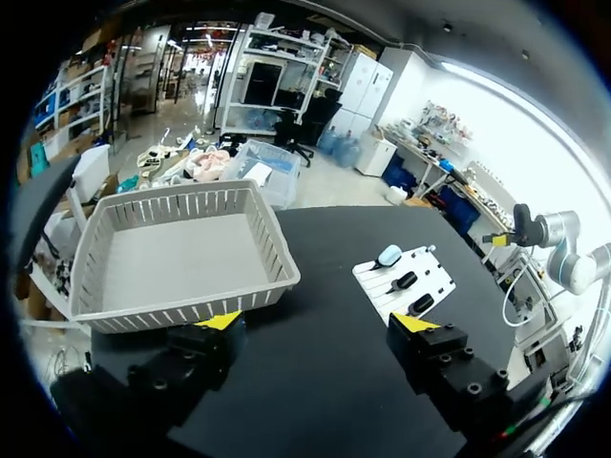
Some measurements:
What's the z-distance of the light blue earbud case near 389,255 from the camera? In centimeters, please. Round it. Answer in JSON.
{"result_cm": 38}
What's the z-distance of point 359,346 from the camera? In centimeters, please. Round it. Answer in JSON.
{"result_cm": 28}
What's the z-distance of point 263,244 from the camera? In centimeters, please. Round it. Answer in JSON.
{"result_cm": 34}
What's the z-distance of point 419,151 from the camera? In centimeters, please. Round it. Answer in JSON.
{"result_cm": 262}
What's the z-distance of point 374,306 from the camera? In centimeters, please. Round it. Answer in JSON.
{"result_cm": 35}
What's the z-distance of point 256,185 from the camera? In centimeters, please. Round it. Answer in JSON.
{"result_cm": 36}
